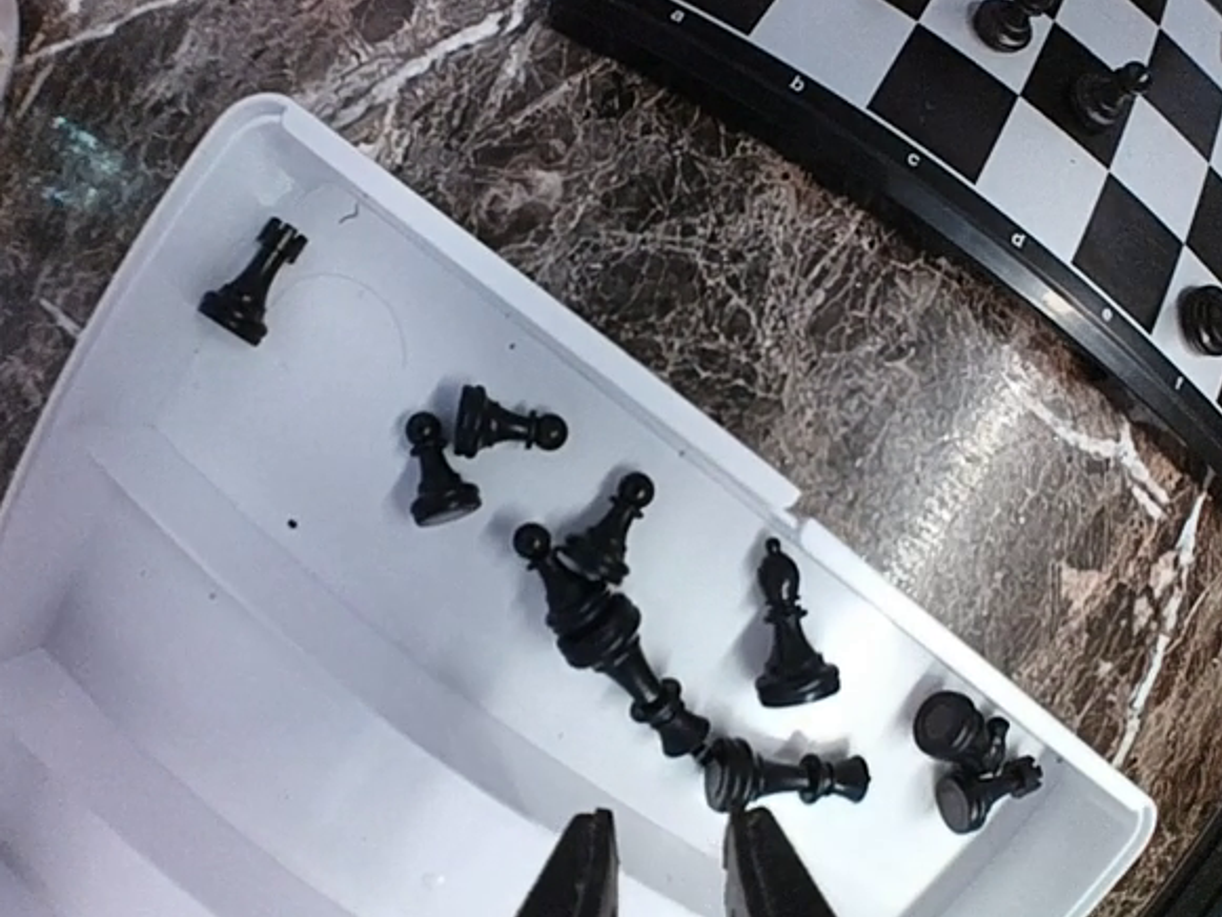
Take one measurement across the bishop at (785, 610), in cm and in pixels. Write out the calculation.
Actual span ~ 3.7 cm
Opposite edges: (773, 538), (801, 702)
Span in the image = sqrt((801 - 773)**2 + (702 - 538)**2) = 166 px
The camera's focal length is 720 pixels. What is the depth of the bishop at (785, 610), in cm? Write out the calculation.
Depth = focal length * actual span / span in the image = 720 * 3.7 / 166 = 16.0 cm
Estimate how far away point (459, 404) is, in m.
0.146
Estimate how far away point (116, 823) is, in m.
0.129
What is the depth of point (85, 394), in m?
0.119
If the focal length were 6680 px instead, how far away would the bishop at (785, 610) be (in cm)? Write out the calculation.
Depth = focal length * actual span / span in the image = 6680 * 3.7 / 166 = 148.9 cm
